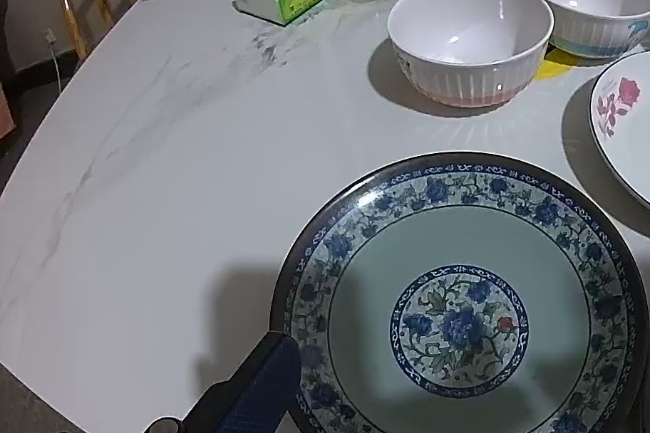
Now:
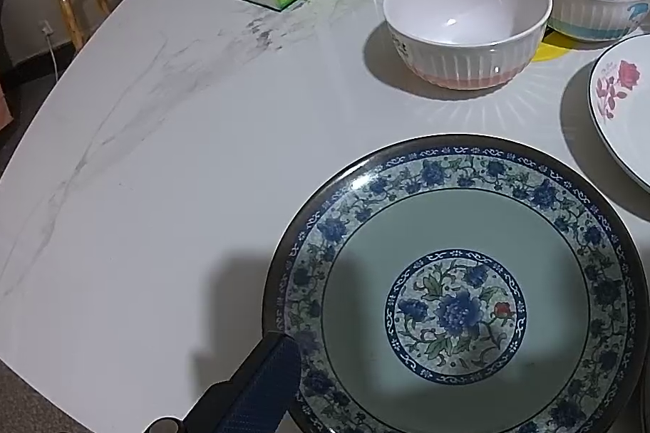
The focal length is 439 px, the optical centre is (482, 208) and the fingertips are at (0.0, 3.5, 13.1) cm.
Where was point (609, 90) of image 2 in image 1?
[610, 107]
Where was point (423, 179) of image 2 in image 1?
[428, 196]
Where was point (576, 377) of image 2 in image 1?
[577, 390]
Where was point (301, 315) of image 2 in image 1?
[307, 330]
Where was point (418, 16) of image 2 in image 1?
[421, 34]
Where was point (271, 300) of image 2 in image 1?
[279, 315]
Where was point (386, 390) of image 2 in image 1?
[391, 402]
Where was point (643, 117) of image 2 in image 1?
[643, 133]
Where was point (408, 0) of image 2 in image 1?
[411, 18]
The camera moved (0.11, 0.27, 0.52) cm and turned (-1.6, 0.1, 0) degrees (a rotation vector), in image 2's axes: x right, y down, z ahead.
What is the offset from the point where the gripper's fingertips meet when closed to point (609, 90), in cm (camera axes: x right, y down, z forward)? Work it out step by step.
In image 1: (610, 107)
Lens distortion: small
With the camera's turn undone = (610, 107) rotated by (1.6, -0.1, 0) degrees = (610, 94)
Parallax in y = 94 - 90 = 4 px, too small to triangulate
Depth by eye ≈ 29.1 cm
Right of the camera ≈ 9.0 cm
Down from the camera ≈ -8.3 cm
Offset = (right, down, depth) - fingertips = (9.0, -8.3, 29.1) - (0.0, 3.5, 13.1) = (9.0, -11.8, 16.0) cm
Between the fingers? no
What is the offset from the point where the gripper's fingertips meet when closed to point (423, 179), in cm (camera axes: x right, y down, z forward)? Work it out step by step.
In image 1: (428, 196)
Lens distortion: small
With the camera's turn undone = (428, 196) rotated by (1.6, -0.1, 0) degrees = (427, 184)
Parallax in y = 184 - 179 = 5 px, too small to triangulate
Depth by eye ≈ 25.4 cm
Right of the camera = (x - centre x) * depth / focal length = (423 - 482) * 25.4 / 439 = -3.4 cm
Down from the camera = (y - centre y) * depth / focal length = (179 - 208) * 25.4 / 439 = -1.7 cm
Offset = (right, down, depth) - fingertips = (-3.4, -1.7, 25.4) - (0.0, 3.5, 13.1) = (-3.4, -5.2, 12.3) cm
Between the fingers? no
